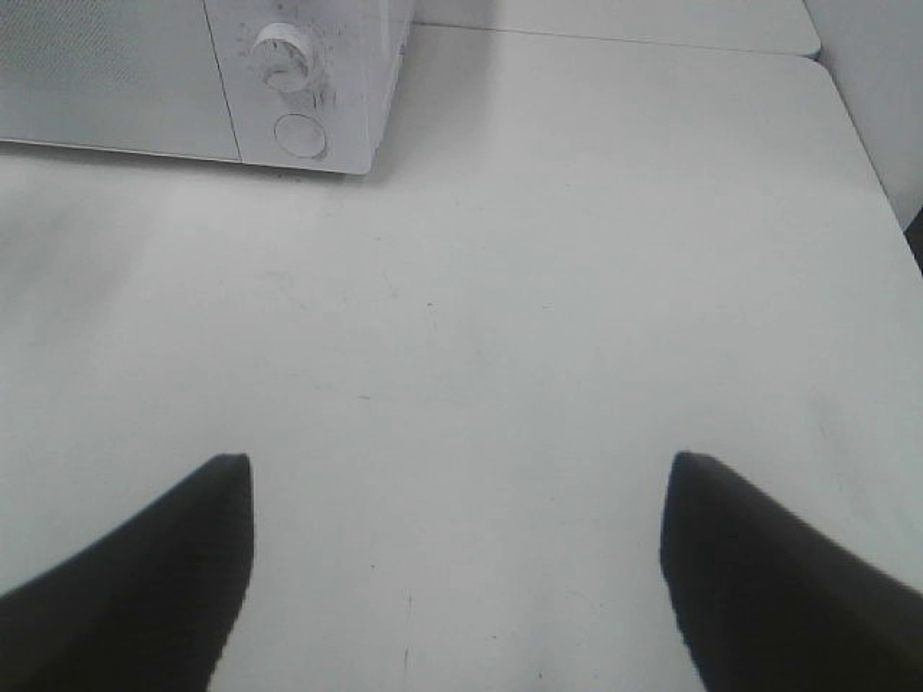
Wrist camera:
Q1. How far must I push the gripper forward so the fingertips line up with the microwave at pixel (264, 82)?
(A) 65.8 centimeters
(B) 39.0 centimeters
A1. (B)

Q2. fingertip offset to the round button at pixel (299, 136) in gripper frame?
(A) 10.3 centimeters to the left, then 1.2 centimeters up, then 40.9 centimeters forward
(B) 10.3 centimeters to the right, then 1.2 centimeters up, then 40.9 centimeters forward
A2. (A)

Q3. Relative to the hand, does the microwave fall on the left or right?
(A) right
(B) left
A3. (B)

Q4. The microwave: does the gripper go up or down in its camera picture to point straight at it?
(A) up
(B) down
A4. (A)

